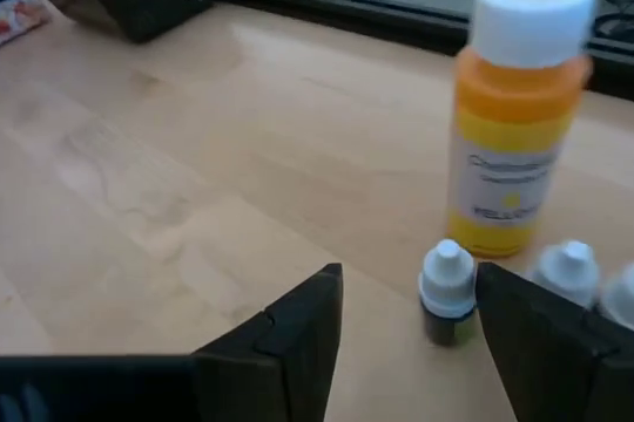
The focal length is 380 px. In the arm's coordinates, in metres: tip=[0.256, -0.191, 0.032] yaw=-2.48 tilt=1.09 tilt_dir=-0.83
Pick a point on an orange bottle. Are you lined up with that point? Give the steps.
Orange bottle: pixel (511, 140)
Spot straight below the gripper: (416, 333)
Offset right in the image ≈ 0.032 m
Offset up in the image ≈ 0.027 m
Image right, in the arm's axes = (cos(yaw), sin(yaw)) = (cos(-2.48), sin(-2.48)) = (-0.789, -0.614)
Image up, in the arm's axes = (-sin(yaw), cos(yaw)) = (0.614, -0.789)
Move = offset right × image right + offset up × image up = 0.032 × (-0.789, -0.614) + 0.027 × (0.614, -0.789) = (-0.009, -0.041) m
New position = tip + move = (0.256, -0.191) + (-0.009, -0.041) = (0.247, -0.232) m
Length of the move = √((-0.009)² + (-0.041)²) = 0.042 m
Lined up (within 0.02 m)? 0.042 ≥ 0.02, so no
